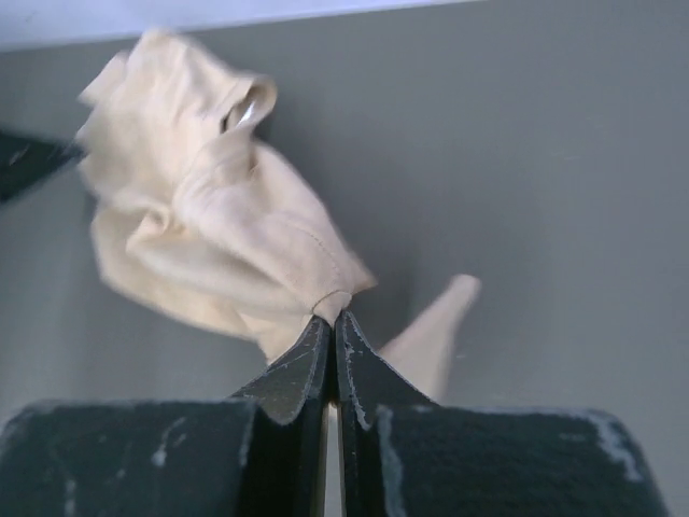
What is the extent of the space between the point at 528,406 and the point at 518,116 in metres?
0.274

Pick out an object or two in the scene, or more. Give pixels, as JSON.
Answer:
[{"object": "tan t-shirt", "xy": [216, 226]}]

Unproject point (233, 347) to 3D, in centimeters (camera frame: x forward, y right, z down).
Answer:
(39.4, -10.4, 8.0)

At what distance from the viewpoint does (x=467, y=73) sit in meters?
0.436

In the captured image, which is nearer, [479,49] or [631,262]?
[631,262]

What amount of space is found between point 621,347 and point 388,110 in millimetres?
309

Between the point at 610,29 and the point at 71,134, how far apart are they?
0.599 m

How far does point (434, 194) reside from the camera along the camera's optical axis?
1.337ft

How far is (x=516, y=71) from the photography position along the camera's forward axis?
16.88 inches

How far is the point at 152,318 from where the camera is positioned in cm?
41.1

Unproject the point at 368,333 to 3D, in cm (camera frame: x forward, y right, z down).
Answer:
(38.1, 2.2, 6.4)

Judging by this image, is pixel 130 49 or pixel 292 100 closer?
pixel 292 100

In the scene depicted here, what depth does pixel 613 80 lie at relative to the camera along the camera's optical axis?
0.412 metres

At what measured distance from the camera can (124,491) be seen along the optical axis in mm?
29

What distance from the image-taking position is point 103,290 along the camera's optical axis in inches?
16.79

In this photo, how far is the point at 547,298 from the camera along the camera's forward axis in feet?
1.209

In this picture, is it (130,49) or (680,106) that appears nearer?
(680,106)

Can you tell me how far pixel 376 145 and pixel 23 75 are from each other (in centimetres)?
45.4
